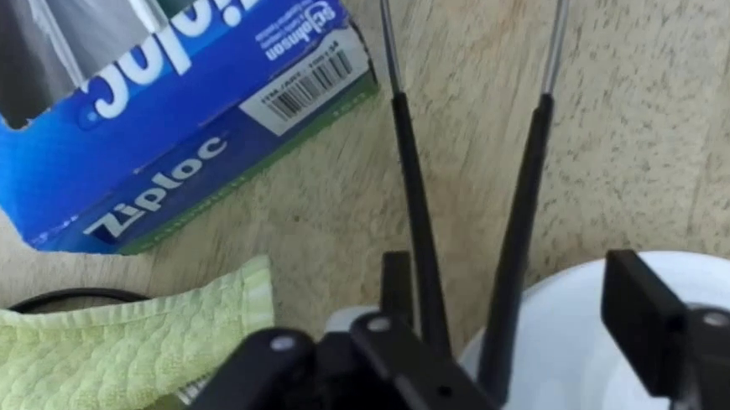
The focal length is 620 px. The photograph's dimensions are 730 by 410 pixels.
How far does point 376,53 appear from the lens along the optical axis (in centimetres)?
26.9

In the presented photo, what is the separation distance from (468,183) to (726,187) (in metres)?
0.10

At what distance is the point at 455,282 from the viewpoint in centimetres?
25.6

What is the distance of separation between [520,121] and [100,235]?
16.8cm

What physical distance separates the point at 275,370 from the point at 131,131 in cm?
11.3

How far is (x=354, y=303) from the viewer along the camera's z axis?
26.0 centimetres

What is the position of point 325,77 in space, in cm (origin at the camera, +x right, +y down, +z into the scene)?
(-1.3, -4.3, 21.2)

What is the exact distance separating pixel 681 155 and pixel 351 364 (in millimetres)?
194

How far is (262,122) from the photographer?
8.37 inches

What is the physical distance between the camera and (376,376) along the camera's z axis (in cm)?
10.4

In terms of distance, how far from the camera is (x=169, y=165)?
0.20 metres

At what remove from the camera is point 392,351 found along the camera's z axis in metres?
0.11

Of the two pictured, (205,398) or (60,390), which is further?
(60,390)

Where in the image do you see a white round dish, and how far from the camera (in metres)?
[728, 273], 0.223 metres

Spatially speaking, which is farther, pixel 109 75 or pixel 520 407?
pixel 520 407

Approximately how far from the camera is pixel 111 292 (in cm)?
27.2

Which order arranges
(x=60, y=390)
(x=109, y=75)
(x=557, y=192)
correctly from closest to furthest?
(x=109, y=75) < (x=60, y=390) < (x=557, y=192)

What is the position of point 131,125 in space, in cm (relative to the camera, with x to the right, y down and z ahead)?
(-7.1, -2.4, 19.3)

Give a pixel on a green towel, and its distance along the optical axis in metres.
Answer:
(56, 374), 0.233 metres
